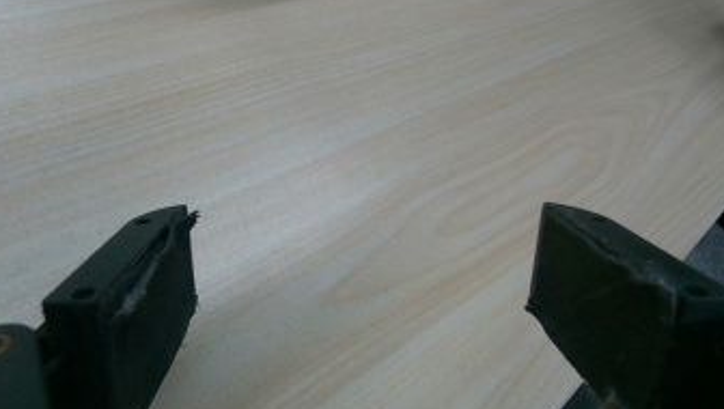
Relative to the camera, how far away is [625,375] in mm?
73

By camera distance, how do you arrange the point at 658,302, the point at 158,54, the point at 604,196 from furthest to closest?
the point at 604,196, the point at 158,54, the point at 658,302

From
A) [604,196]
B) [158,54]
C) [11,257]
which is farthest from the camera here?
[604,196]

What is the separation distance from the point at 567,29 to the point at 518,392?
8.70 inches

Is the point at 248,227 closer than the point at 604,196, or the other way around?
the point at 248,227

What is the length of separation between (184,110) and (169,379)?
0.08 m

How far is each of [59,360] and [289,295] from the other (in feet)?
0.25

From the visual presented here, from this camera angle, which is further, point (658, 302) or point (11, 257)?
point (11, 257)

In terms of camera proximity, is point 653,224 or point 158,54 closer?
point 158,54

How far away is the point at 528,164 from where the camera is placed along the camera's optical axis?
0.21 meters

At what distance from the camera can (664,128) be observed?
0.883ft

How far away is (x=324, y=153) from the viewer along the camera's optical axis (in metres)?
0.16

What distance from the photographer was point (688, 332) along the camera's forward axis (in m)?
0.07

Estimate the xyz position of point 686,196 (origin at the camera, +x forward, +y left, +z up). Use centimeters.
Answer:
(24.3, -16.0, 0.4)

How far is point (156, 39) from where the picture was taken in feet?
0.52

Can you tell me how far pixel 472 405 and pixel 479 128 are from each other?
0.371 feet

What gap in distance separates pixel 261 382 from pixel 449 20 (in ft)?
0.64

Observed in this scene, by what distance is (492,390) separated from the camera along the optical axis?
0.15 metres

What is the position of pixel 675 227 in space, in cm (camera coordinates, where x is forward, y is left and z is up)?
(22.7, -14.4, -1.0)

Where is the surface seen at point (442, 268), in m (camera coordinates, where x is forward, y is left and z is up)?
(0.161, -0.027, -0.021)

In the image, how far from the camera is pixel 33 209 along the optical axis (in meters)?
0.12

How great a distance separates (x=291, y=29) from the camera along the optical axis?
0.19 metres

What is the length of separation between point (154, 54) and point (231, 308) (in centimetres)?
9.3
